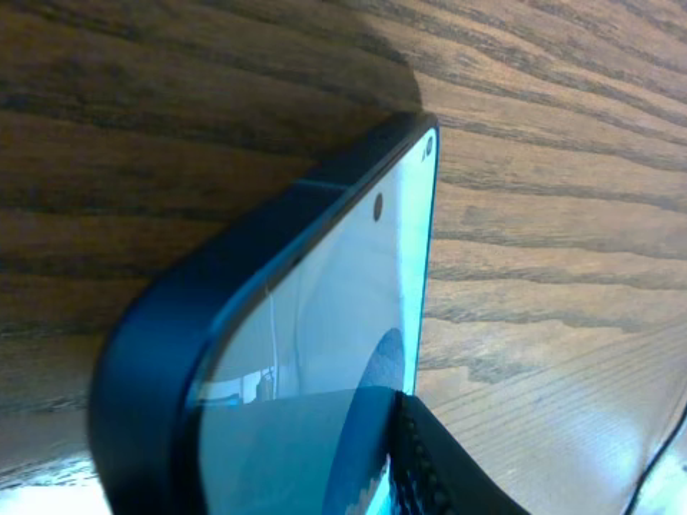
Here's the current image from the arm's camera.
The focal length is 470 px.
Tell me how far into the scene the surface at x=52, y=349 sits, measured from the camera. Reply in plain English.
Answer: In this image, the depth of the surface at x=52, y=349 is roughly 2.7 inches.
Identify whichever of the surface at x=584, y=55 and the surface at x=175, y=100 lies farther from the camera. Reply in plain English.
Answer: When the surface at x=584, y=55 and the surface at x=175, y=100 are compared by camera distance, the farther is the surface at x=584, y=55.
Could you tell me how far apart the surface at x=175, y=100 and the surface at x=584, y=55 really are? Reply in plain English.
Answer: A straight line from the surface at x=175, y=100 to the surface at x=584, y=55 would be 3.7 inches long.
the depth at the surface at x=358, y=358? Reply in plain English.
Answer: The surface at x=358, y=358 appears at a camera distance of 3.1 inches.
